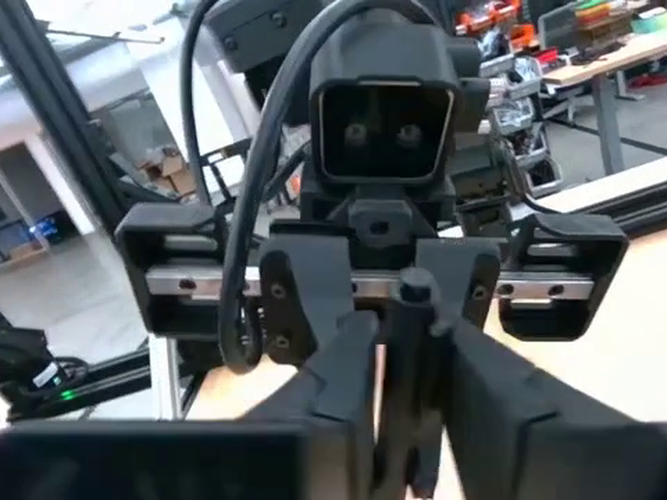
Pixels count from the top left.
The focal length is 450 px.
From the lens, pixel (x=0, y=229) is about 4.7 m away.
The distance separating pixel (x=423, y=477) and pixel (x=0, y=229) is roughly 5.7 m.
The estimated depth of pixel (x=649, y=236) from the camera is 0.4 m.
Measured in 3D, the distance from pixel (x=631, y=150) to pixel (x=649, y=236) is 2.9 m.
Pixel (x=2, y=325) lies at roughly 0.5 m from the camera.
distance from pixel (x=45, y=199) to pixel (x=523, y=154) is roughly 4.8 m
